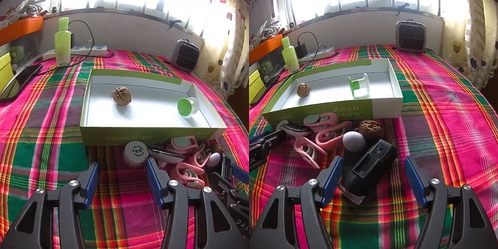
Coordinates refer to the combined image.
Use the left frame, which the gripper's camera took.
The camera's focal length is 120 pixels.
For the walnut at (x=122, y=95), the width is 2.8 cm.
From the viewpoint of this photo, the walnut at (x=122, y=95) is 17.2 cm away.
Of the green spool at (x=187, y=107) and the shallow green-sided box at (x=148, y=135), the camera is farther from the green spool.
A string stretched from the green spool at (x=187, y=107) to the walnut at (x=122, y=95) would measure 11.7 cm.
